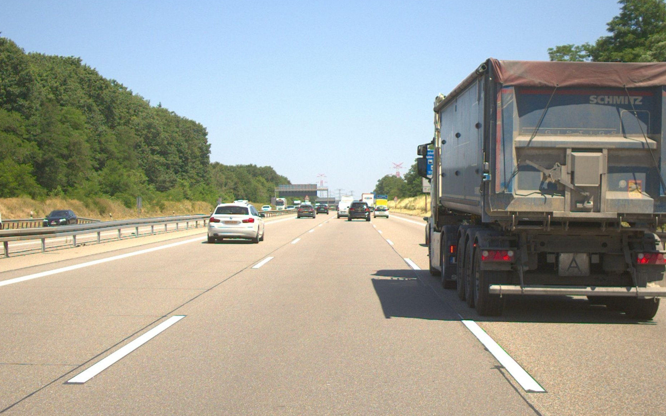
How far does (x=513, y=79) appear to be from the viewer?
1412 cm

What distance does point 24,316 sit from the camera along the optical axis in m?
15.5

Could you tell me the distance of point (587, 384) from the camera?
410 inches

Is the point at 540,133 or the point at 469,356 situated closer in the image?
the point at 469,356

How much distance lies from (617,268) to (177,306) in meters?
6.14

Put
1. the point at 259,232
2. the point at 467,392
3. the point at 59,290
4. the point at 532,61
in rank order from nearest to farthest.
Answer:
1. the point at 467,392
2. the point at 532,61
3. the point at 59,290
4. the point at 259,232

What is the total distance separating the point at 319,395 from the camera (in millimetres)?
9437

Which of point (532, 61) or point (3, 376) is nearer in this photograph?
point (3, 376)

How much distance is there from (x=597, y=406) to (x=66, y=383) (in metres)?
4.24

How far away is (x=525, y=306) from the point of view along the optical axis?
49.2 ft

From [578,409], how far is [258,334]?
5.48 meters

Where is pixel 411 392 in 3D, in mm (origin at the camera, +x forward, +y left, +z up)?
(9773, -625, -1465)

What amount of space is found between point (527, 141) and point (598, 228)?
225 centimetres

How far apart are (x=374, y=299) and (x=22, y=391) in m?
10.0

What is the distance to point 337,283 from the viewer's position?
22.5m

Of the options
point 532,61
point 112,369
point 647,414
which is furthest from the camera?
point 532,61

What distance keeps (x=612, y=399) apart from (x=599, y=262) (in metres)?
5.51

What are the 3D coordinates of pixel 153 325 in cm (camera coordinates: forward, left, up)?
(1476, 217, -141)

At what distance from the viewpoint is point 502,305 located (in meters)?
15.1

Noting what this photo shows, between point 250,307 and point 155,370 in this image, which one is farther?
point 250,307

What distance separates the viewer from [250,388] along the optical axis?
9.85 metres

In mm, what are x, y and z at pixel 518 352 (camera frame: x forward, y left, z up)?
(12602, -1915, -1475)

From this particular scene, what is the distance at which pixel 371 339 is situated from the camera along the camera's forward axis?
13.6 meters
